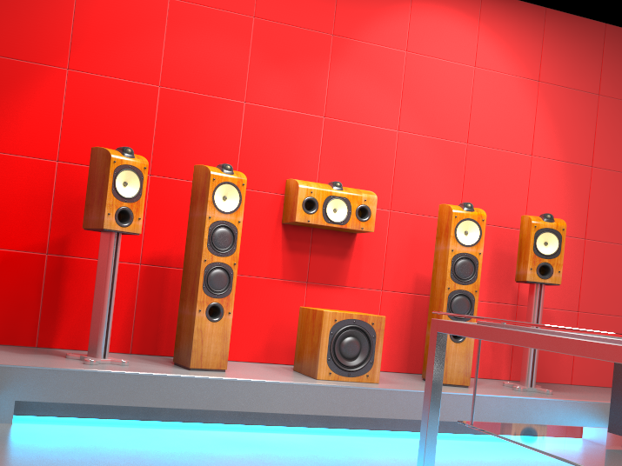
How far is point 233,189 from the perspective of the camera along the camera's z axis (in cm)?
389

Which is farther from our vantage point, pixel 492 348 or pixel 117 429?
pixel 492 348

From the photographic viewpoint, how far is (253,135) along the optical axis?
4507 millimetres

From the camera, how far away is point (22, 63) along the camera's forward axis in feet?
13.3

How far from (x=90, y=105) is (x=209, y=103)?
665 mm

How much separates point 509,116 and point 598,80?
784 millimetres

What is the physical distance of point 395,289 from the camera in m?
4.82

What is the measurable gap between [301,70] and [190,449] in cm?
242

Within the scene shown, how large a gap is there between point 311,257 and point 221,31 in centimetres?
141

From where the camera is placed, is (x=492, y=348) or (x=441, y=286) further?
(x=492, y=348)

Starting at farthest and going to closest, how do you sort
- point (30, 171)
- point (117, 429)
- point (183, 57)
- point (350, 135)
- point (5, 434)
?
point (350, 135), point (183, 57), point (30, 171), point (117, 429), point (5, 434)

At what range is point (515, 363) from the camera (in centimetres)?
513

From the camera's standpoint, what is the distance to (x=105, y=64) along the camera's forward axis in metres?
4.21

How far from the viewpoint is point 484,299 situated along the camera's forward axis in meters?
5.06

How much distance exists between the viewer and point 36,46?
13.4 ft

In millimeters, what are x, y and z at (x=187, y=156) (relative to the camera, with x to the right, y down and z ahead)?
(-699, -429, 4357)

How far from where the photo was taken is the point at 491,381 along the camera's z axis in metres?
4.94

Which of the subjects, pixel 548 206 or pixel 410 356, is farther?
pixel 548 206

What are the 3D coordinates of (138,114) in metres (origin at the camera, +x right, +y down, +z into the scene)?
(-0.95, -0.66, 4.26)

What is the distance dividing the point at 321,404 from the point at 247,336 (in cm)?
85

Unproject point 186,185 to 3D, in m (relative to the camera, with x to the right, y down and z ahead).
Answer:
(-0.70, -0.27, 4.35)

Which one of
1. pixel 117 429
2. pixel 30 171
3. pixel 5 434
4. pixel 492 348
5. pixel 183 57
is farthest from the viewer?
pixel 492 348

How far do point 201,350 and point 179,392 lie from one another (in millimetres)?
324
